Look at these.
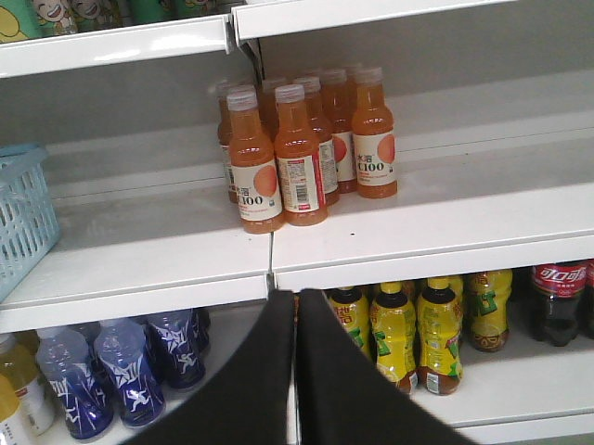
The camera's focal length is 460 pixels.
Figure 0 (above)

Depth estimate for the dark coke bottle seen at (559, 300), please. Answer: Roughly 75.8 cm.
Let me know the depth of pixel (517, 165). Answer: Roughly 77.9 cm.
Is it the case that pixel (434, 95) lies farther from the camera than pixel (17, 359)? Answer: Yes.
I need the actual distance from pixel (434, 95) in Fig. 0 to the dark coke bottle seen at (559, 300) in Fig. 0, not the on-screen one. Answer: Roughly 40.7 cm.
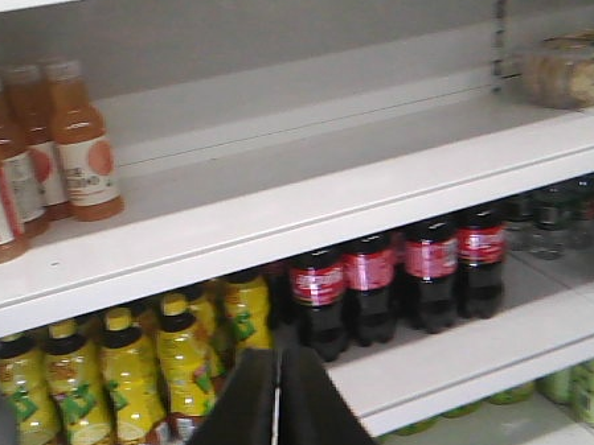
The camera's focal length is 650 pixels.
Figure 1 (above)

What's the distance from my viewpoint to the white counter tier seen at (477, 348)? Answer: Roughly 99.2 cm.
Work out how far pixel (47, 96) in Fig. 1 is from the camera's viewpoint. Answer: Roughly 81.4 cm.
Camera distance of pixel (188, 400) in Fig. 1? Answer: Roughly 83.6 cm.
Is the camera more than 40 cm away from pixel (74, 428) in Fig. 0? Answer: Yes.
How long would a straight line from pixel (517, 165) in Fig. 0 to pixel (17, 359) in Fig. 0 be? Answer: Roughly 86.0 cm.
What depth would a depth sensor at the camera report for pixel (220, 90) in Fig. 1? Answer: Roughly 101.1 cm.
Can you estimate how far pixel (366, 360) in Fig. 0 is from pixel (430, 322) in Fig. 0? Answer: Roughly 64.4 cm.
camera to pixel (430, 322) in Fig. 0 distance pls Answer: Roughly 68.4 cm.
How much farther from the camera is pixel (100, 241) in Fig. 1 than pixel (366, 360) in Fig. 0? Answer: 68.5 cm.
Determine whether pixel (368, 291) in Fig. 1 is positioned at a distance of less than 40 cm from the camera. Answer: No.
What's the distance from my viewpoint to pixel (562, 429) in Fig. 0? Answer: Roughly 67.2 cm.
